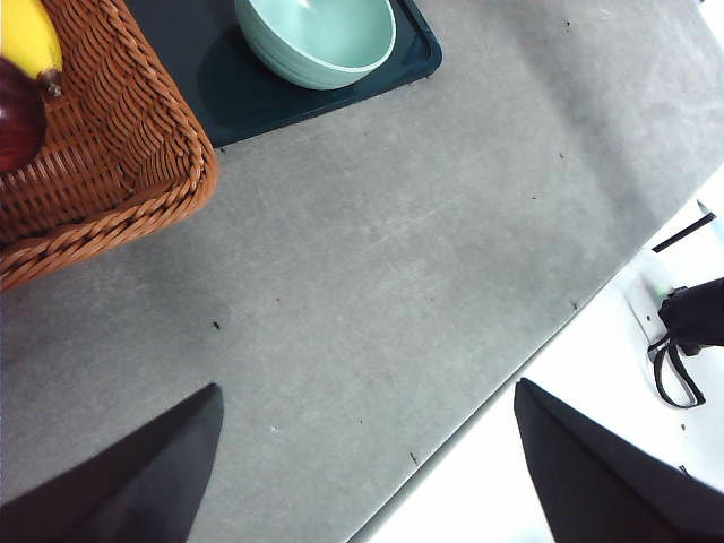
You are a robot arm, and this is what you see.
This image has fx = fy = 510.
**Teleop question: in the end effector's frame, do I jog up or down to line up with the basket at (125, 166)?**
up

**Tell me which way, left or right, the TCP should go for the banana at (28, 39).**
left

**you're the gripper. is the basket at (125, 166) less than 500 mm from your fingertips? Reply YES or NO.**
YES

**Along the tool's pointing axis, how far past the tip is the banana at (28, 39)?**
roughly 186 mm

